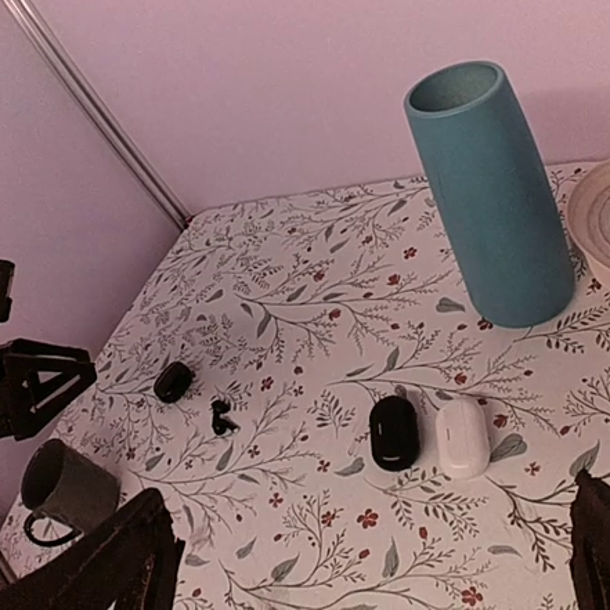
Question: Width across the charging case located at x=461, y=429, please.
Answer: about 0.037 metres

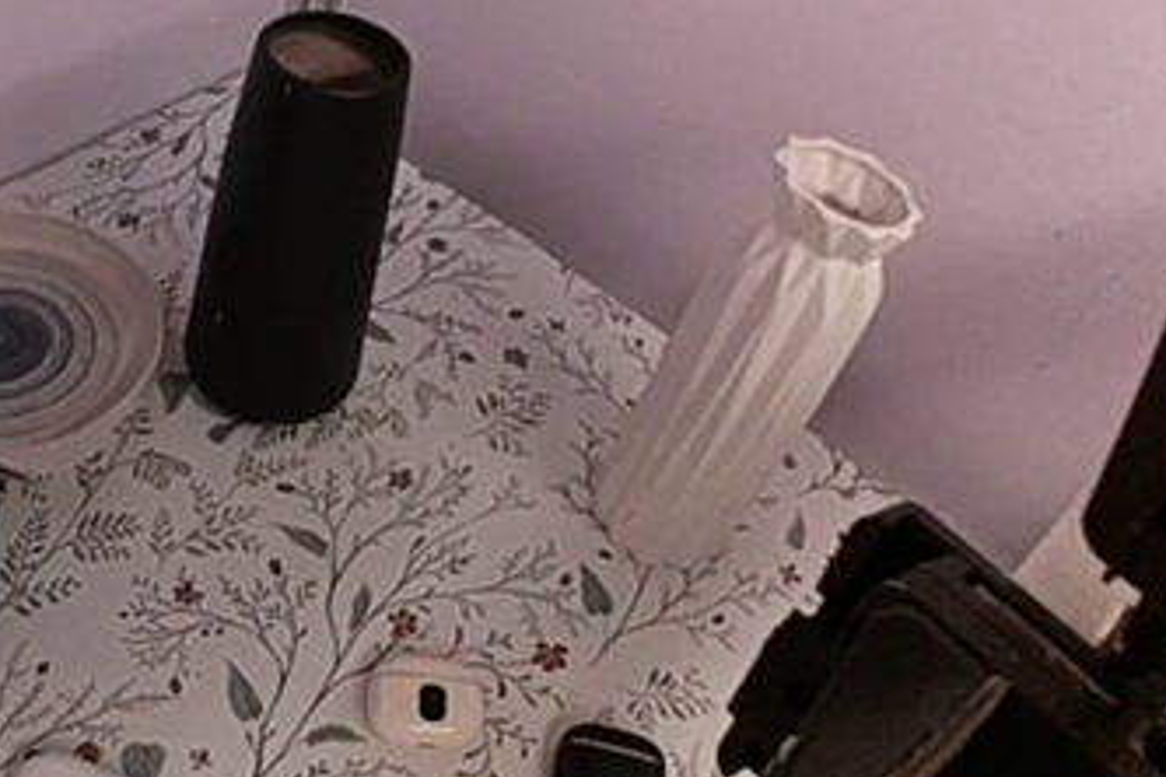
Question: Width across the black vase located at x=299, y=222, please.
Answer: about 0.083 metres

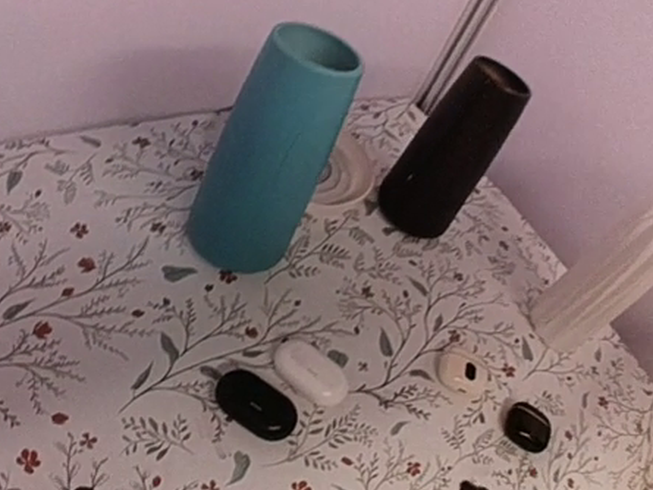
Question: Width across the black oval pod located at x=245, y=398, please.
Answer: about 0.036 metres

